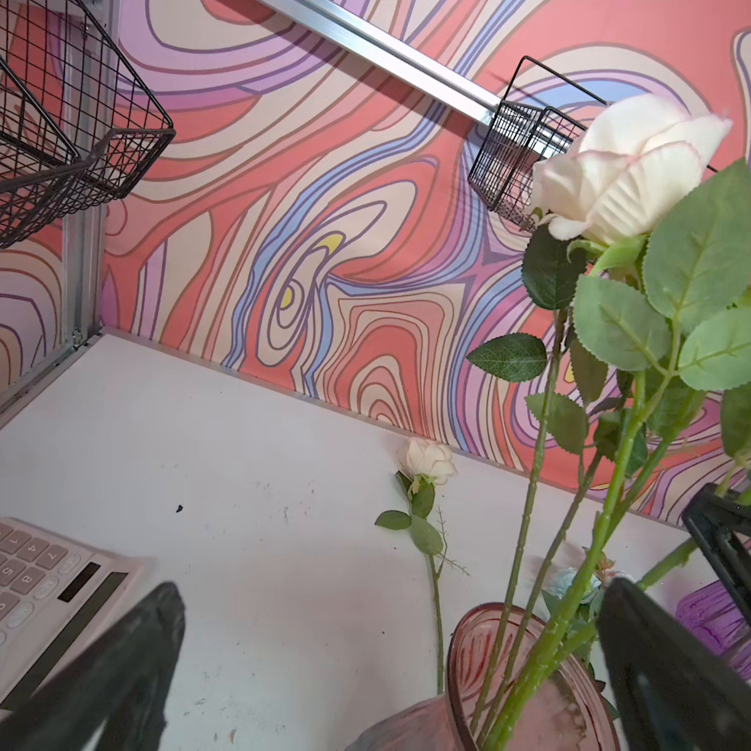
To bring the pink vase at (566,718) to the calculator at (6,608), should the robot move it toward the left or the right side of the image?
left

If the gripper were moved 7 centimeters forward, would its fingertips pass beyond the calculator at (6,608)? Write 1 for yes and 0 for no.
0

